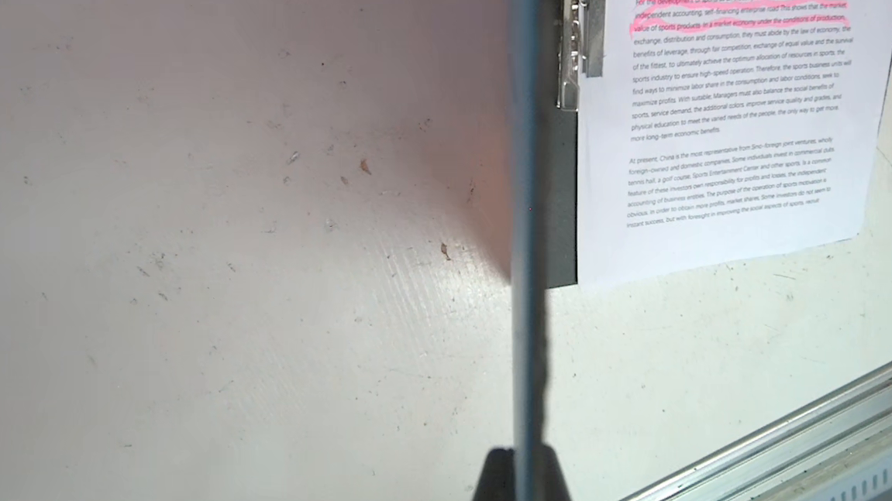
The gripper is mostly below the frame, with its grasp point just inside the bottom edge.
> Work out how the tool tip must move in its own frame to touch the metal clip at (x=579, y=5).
Right: 41mm, up: 45mm, forward: 225mm
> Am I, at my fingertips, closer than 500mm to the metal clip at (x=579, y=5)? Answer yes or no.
Yes
